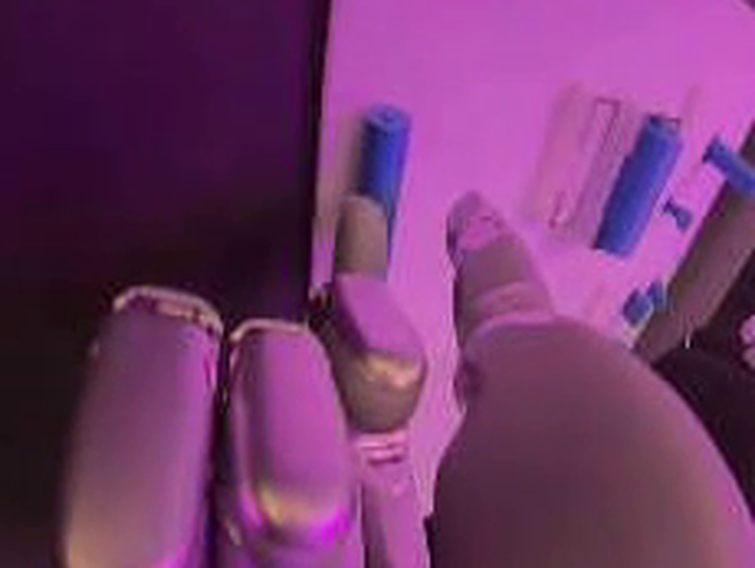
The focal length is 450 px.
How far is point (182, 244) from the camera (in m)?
0.12
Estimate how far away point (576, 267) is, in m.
0.27
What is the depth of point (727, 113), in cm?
27.9
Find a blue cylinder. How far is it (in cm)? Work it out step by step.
Pixel: (654, 152)
Edges: (611, 250), (668, 121)
Apparent span = √((668 - 611)² + (250 - 121)²) = 141 px
Actual span ≈ 6.2 cm
Distance = focal length · actual span / apparent span = 450 · 6.2 / 141 = 19.8 cm
